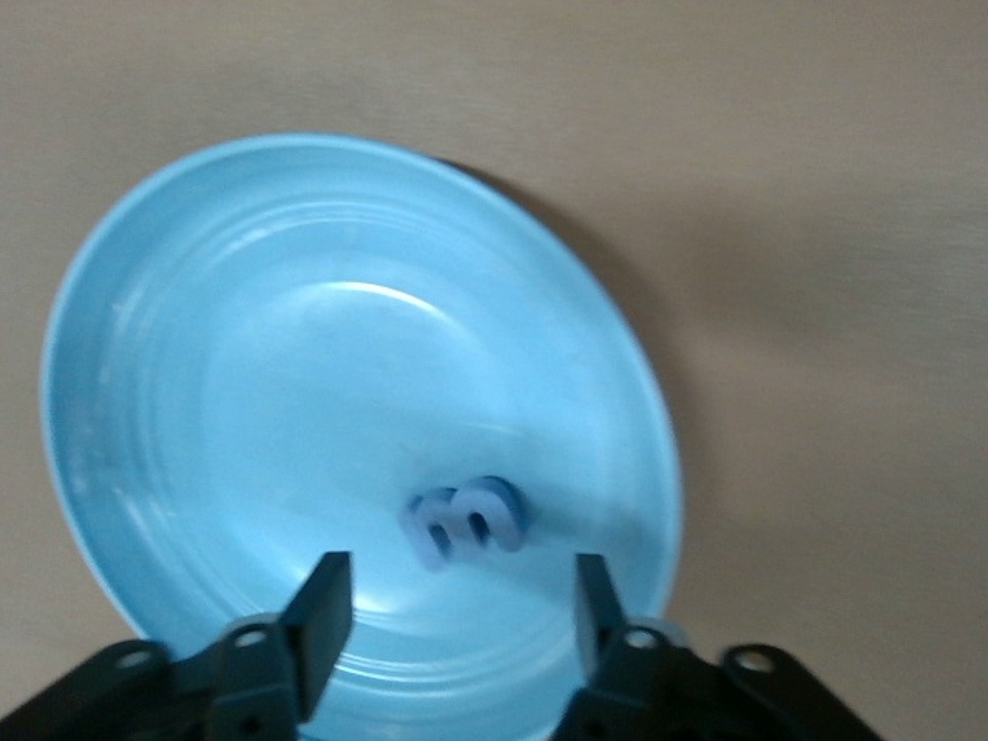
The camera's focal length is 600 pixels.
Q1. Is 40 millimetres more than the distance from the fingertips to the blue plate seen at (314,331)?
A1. No.

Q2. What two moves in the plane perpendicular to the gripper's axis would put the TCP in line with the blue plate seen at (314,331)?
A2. Left by 46 millimetres, then up by 74 millimetres.

